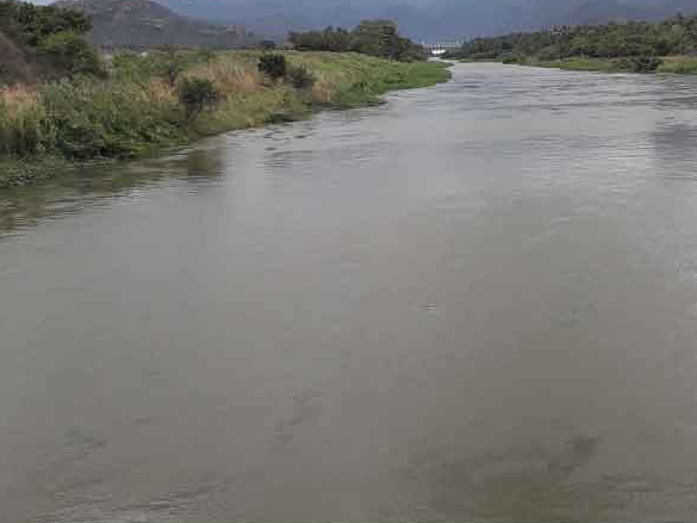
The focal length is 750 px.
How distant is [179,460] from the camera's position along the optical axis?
5538mm

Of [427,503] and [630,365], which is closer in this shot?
[427,503]

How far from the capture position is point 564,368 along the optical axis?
6.67 meters

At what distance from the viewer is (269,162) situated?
66.1ft

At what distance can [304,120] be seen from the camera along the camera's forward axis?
102 feet

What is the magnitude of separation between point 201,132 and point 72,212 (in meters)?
11.9

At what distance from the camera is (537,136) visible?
24.1 metres

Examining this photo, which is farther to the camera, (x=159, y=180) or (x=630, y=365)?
(x=159, y=180)

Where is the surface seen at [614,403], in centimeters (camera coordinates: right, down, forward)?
(216, 116, 598)

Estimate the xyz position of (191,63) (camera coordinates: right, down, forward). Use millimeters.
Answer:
(-6719, -8481, 32376)

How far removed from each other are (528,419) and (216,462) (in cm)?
239

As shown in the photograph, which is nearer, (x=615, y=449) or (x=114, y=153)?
(x=615, y=449)

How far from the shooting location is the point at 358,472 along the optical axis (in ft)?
17.2

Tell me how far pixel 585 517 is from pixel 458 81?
6182cm

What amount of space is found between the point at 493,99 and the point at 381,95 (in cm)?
724

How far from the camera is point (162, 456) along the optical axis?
5.60 m

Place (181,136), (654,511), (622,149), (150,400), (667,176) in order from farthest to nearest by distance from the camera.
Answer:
(181,136)
(622,149)
(667,176)
(150,400)
(654,511)

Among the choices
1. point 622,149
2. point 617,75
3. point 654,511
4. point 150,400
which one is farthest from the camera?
point 617,75

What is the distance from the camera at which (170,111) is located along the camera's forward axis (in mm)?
25006

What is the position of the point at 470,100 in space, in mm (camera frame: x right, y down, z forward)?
(6769, -8961, 41150)

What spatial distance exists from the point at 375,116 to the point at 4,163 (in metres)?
18.1

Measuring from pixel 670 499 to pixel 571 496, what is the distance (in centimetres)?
62

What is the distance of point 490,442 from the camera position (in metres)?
5.51
